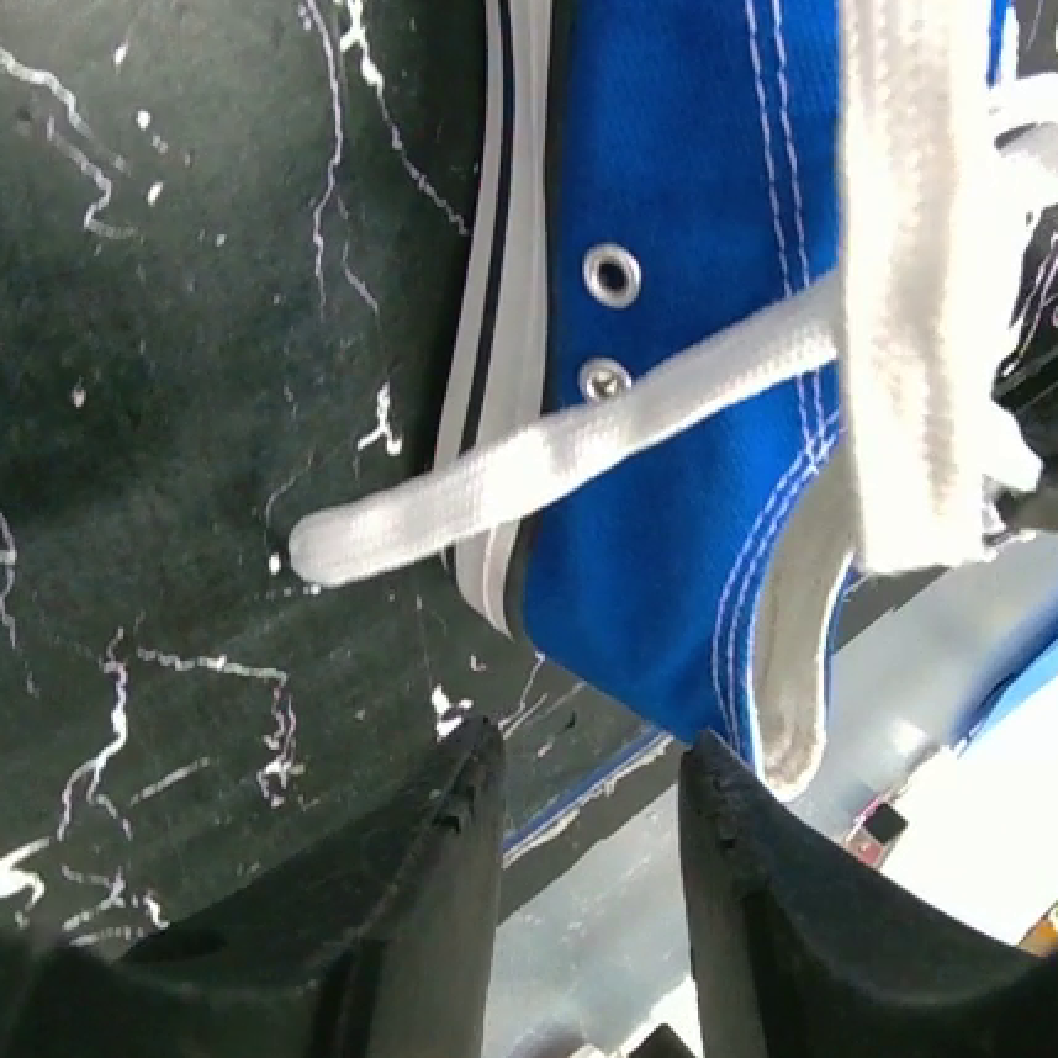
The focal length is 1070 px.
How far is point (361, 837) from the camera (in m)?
0.098
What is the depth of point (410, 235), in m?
0.163
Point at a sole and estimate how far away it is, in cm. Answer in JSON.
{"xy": [501, 339], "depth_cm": 17.1}
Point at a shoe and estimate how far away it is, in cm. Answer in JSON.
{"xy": [763, 203], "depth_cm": 13.4}
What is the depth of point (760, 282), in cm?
14.0
